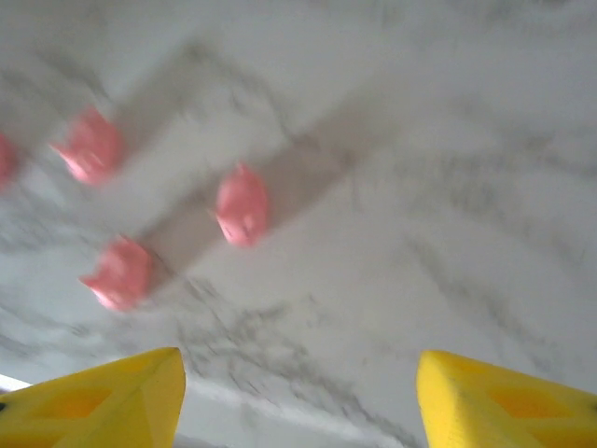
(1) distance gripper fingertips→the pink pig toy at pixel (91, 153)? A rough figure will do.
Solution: 22 centimetres
